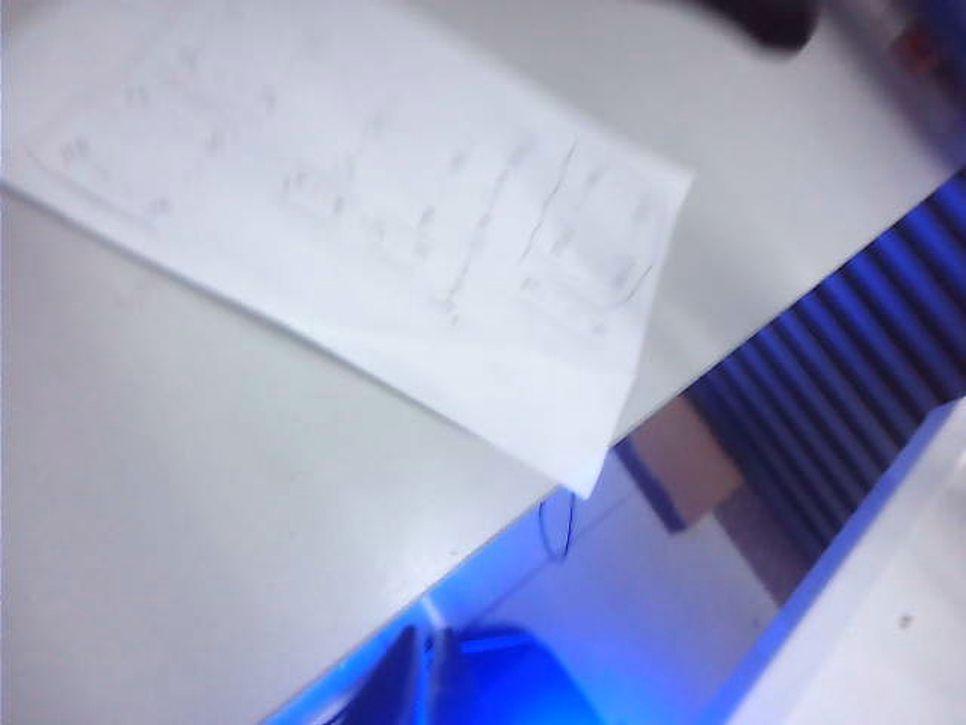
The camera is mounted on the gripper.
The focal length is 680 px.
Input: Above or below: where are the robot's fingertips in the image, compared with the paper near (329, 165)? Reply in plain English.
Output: In the image, the robot's fingertips are below the paper near (329, 165).
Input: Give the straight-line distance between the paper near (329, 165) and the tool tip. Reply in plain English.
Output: Distance is 0.263 m.
